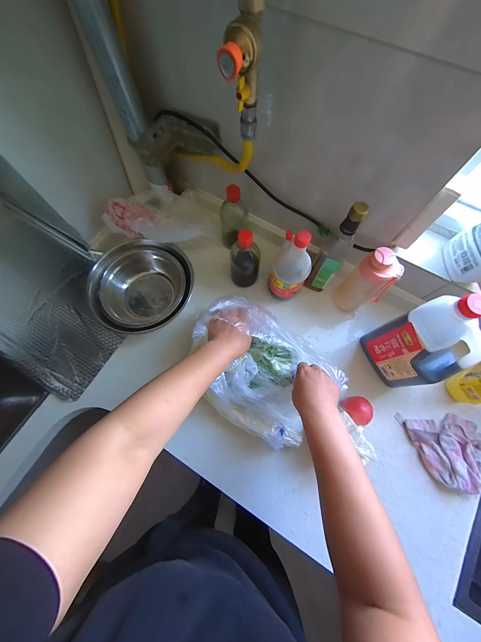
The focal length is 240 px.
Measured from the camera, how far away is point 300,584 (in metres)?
0.741

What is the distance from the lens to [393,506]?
0.493m

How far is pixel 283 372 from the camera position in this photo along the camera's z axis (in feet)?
1.596

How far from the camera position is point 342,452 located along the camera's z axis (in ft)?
1.062

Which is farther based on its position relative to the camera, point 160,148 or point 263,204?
point 263,204

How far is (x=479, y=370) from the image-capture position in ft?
1.689

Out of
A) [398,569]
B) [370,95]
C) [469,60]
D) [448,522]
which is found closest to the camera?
[398,569]

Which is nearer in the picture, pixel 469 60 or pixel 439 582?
pixel 439 582

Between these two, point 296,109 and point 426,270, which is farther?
point 426,270

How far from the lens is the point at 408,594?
245 mm

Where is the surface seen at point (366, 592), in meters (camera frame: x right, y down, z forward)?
(0.134, 0.288, 0.250)

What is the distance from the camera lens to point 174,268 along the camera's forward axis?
1.976 ft

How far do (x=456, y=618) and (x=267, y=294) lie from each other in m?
0.737

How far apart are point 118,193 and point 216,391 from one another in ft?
1.908

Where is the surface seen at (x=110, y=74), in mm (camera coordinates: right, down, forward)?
(-223, -422, 404)

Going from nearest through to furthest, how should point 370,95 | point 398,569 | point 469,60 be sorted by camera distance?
point 398,569 < point 370,95 < point 469,60

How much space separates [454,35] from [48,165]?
105.4cm

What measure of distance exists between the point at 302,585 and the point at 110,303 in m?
1.026

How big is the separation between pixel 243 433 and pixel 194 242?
516mm

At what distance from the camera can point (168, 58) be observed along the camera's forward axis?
46.5 centimetres

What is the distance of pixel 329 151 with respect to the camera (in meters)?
0.485

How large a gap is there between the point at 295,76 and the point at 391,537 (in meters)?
0.711

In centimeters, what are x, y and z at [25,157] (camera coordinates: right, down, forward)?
(-39.9, -30.4, 43.7)
